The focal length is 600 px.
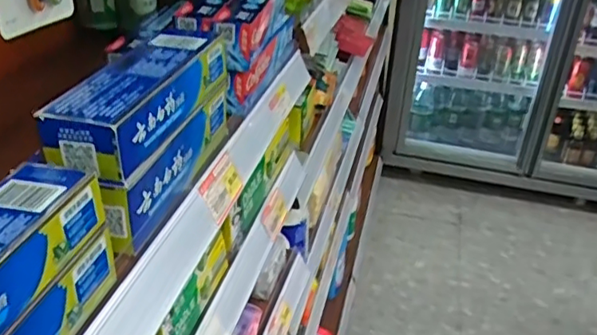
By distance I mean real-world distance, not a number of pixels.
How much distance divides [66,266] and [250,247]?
0.384m

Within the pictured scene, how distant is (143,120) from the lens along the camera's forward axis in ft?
1.299

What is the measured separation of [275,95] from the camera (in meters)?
0.698

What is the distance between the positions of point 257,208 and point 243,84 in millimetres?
186

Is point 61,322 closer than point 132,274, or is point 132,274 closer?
point 61,322

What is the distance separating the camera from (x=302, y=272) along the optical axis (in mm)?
957

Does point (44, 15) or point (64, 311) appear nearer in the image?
point (64, 311)

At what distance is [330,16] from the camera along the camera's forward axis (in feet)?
3.691

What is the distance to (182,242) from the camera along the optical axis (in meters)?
0.462

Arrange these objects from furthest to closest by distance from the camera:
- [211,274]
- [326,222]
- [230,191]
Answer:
[326,222], [211,274], [230,191]

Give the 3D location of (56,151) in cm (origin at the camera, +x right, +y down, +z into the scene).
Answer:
(-15.2, -1.0, 37.6)

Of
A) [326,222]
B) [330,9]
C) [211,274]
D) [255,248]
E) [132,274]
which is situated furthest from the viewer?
[326,222]

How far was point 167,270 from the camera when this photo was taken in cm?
43.8

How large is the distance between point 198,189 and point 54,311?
19.1cm

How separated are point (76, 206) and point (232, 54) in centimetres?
28.7

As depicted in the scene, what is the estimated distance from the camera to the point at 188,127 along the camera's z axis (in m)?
0.473

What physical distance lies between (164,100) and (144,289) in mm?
131

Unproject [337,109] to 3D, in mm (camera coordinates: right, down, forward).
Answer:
(93, -138, 1439)

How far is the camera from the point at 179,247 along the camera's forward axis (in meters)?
0.460

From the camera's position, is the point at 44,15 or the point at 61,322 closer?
the point at 61,322

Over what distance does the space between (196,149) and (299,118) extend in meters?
0.540

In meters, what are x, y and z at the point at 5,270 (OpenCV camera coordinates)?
(-0.134, 0.047, 0.276)

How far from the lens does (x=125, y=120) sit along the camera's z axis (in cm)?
37.6
